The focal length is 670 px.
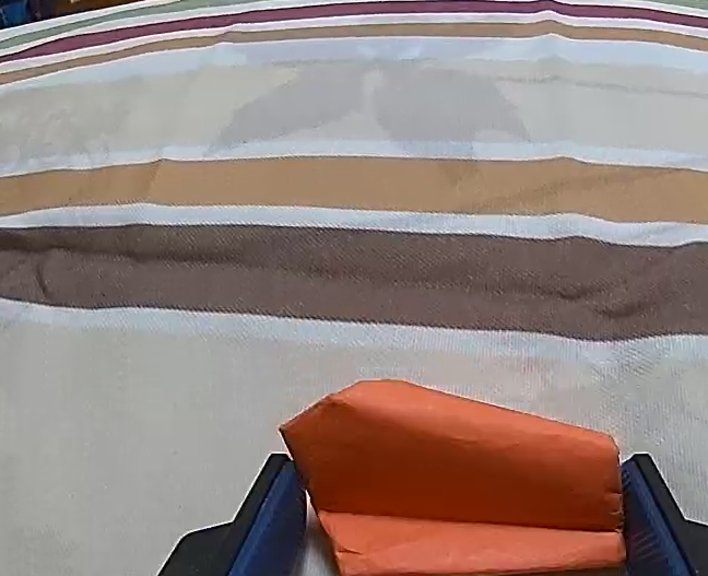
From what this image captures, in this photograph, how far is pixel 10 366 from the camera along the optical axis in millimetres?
167

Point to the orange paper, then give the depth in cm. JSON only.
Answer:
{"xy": [461, 490], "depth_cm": 11.0}

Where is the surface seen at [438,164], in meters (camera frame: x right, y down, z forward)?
(0.024, -0.035, 0.189)

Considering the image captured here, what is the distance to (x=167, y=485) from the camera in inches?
5.36

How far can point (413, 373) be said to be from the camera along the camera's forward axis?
145mm

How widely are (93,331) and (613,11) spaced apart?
0.22 m

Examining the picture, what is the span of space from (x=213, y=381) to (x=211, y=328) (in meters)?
0.02

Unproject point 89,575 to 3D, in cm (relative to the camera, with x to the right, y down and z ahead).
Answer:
(-5.8, 5.9, 12.5)

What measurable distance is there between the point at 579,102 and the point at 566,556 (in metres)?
0.15

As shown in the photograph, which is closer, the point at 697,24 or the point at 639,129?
the point at 639,129

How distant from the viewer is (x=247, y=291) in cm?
16.9

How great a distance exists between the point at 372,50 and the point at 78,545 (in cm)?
19.1

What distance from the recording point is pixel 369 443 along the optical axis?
11.1 centimetres

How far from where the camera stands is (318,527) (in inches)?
4.90

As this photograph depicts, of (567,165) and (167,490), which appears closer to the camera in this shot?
(167,490)

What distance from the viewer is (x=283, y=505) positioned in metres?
0.11

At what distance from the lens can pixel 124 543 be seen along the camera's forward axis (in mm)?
129
